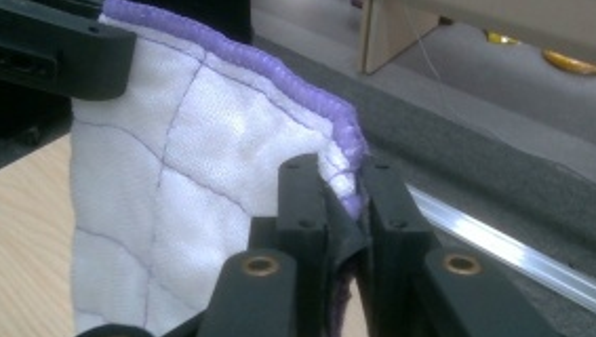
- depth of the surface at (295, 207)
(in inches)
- 3.3 inches
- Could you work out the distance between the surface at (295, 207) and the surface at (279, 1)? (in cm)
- 234.4 centimetres
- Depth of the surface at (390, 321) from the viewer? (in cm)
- 7.9 centimetres
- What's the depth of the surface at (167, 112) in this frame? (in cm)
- 14.2 centimetres
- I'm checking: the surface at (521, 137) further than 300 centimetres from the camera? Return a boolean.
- false
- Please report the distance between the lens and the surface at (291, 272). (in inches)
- 2.6 inches
